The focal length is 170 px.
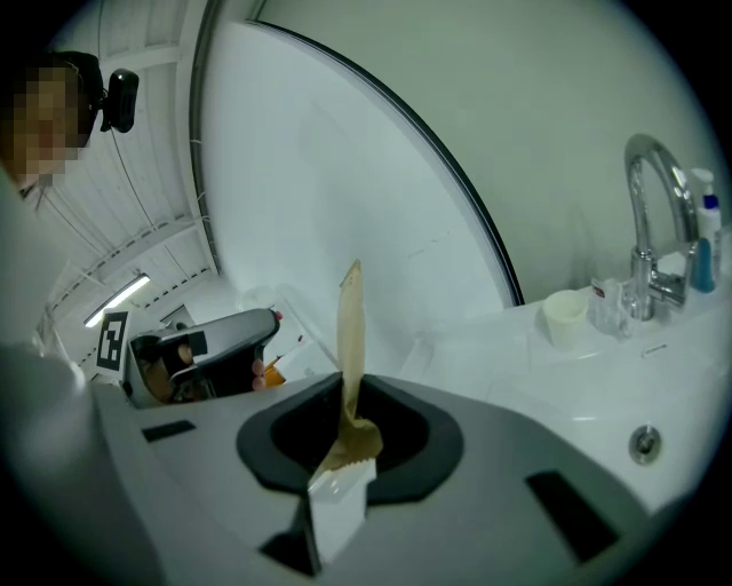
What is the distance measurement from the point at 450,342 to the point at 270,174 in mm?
794

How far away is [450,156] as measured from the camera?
316mm

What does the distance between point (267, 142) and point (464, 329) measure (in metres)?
0.828

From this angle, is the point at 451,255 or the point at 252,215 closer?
the point at 451,255

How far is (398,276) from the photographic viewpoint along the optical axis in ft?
1.419

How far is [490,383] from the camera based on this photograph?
23.1 cm

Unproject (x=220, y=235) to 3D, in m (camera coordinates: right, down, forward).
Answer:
(-1.591, -0.610, 1.541)

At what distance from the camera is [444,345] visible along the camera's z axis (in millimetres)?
396

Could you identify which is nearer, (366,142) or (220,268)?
(366,142)

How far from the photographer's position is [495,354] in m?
0.271

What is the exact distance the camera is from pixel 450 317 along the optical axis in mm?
396

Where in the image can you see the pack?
(349,326)

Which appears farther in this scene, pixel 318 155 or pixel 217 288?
pixel 217 288

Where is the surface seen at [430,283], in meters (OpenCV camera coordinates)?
(0.154, -0.016, 0.386)

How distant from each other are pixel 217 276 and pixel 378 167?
3822 millimetres

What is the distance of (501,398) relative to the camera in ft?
0.654

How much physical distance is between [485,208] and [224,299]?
12.669 feet

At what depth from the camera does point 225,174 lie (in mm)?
755
